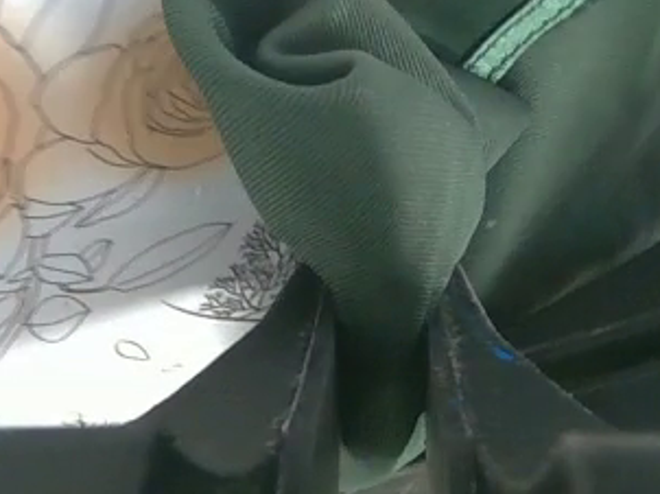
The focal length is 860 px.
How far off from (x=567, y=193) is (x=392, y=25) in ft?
0.232

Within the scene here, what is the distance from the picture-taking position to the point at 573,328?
0.556 feet

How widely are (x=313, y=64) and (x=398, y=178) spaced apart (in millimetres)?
18

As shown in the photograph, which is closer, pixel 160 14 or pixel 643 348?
pixel 160 14

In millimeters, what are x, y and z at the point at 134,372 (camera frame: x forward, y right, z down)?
(151, -33, 21)

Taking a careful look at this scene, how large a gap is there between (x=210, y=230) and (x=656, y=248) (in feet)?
0.287

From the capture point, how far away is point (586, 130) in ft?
0.513

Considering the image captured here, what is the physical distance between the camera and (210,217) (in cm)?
13.6

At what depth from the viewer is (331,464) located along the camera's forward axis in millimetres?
103

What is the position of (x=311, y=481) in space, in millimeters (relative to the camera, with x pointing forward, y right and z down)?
(85, -2, 22)

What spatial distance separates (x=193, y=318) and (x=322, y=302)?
38mm

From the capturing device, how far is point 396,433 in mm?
131

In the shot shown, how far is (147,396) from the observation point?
15.8 cm

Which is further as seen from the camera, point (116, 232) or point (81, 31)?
point (116, 232)

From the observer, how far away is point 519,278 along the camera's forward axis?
174 millimetres

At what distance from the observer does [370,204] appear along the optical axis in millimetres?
109

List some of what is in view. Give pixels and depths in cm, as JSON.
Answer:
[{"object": "napkin", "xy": [366, 123], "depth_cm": 10.4}]

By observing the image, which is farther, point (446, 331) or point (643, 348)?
point (643, 348)
